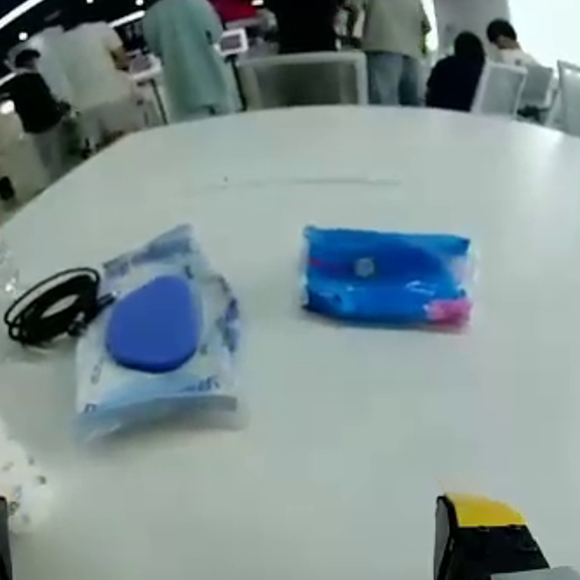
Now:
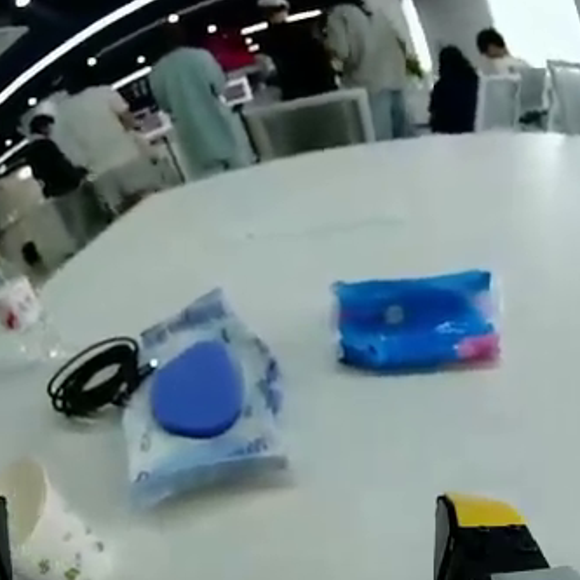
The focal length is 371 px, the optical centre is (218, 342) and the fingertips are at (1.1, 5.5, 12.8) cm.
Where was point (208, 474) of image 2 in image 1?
[158, 409]
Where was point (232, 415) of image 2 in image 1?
[187, 351]
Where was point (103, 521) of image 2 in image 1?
[47, 452]
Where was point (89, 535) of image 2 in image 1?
[31, 466]
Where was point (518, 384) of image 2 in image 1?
[486, 354]
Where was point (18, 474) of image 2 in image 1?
out of view
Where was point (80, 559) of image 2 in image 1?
[21, 492]
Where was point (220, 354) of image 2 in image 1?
[181, 289]
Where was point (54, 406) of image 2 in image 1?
[10, 335]
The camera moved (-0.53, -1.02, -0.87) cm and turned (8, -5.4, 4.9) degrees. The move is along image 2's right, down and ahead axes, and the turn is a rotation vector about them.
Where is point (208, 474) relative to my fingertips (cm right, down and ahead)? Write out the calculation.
Same point in image 1: (158, 409)
Lens distortion: small
Corrected for the turn = (158, 409) rotated by (-8, 5.4, -4.9) degrees = (200, 467)
Parallax in x = 200 - 208 = -8 px, too small to triangulate
Depth ≈ 21.4 cm
Right of the camera ≈ -0.6 cm
Down from the camera ≈ 8.0 cm
Offset = (right, down, depth) - fingertips = (-0.6, 8.0, 21.4) - (1.1, 5.5, 12.8) = (-1.7, 2.5, 8.6) cm
Between the fingers? no
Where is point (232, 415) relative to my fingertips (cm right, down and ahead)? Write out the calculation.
Same point in image 1: (187, 351)
Lens distortion: too large to triangulate
Depth ≈ 26.1 cm
Right of the camera = (x - centre x) · depth / focal length = (232 - 218) · 26.1 / 371 = 1.0 cm
Down from the camera = (y - centre y) · depth / focal length = (415 - 342) · 26.1 / 371 = 5.1 cm
Offset = (right, down, depth) - fingertips = (1.0, 5.1, 26.1) - (1.1, 5.5, 12.8) = (-0.1, -0.4, 13.3) cm
Between the fingers? no
